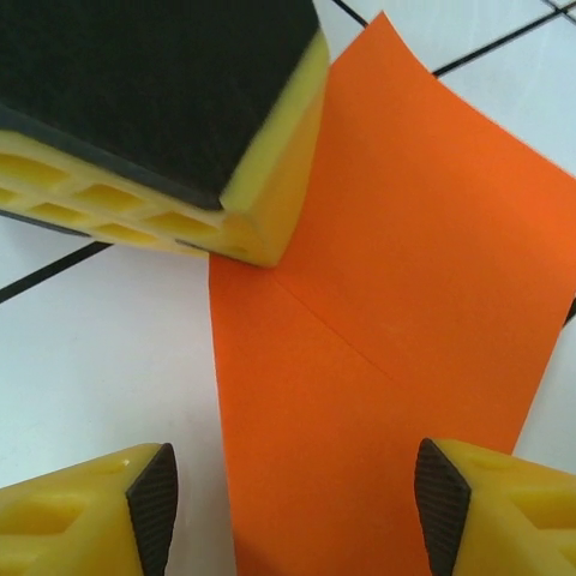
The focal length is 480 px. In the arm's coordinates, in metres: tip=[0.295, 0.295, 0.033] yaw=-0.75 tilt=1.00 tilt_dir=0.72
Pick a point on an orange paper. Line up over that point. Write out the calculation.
Orange paper: at (403, 324)
Spot straight below the gripper: (283, 485)
Offset right in the image ~ 0.034 m
Offset up in the image ~ 0.043 m
Image right, in the arm's axes = (cos(yaw), sin(yaw)) = (cos(-0.75), sin(-0.75)) = (0.732, -0.682)
Image up, in the arm's axes = (-sin(yaw), cos(yaw)) = (0.682, 0.732)
Move = offset right * image right + offset up * image up = 0.034 * (0.732, -0.682) + 0.043 * (0.682, 0.732) = (0.054, 0.008) m
Goal = tip + move = (0.295, 0.295) + (0.054, 0.008) = (0.349, 0.303) m
Distance to move = sqrt(0.054**2 + 0.008**2) = 0.055 m
Lined up before the move (within 0.02 m)? 0.055 >= 0.02, so no
